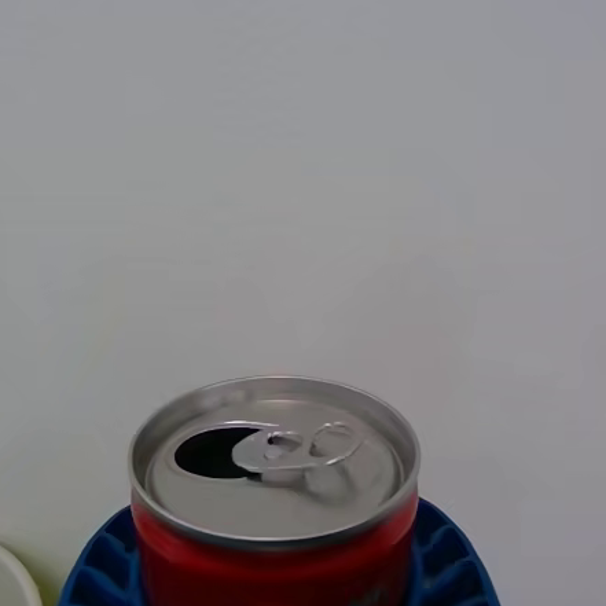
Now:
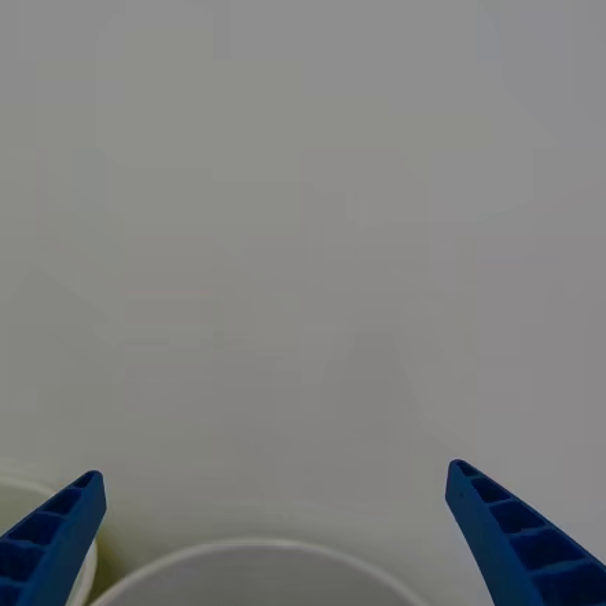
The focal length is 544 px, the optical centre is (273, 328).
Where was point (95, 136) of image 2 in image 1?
out of view
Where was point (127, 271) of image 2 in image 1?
[56, 269]
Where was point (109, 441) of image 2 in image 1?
[60, 489]
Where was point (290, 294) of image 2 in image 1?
[284, 296]
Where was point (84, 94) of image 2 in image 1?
out of view
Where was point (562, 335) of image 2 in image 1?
out of view
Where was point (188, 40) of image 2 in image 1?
out of view
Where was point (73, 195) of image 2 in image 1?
out of view
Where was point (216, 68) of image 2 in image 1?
out of view
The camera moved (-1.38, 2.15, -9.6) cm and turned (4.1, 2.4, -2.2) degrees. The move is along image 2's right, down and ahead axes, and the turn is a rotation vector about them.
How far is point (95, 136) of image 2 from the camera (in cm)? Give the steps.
In image 1: out of view, so can't triangulate
Depth by eye ≈ 31.0 cm
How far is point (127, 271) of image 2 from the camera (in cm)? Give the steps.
In image 1: (56, 269)
Lens distortion: small
Corrected for the turn = (56, 269) rotated by (-4.1, -2.4, 2.2) degrees = (32, 299)
Disparity in x = 32 - 127 = -95 px
Pixels from centre = 32 - 273 = -241 px
Depth = (focal length · move right - pixels from centre · move ahead) / disparity = (544 · (-1.38) - (-241) · (-9.6)) / (-95) = (-750.72 - 2313.6) / (-95) = -3064.32 / (-95) = 32.3 cm
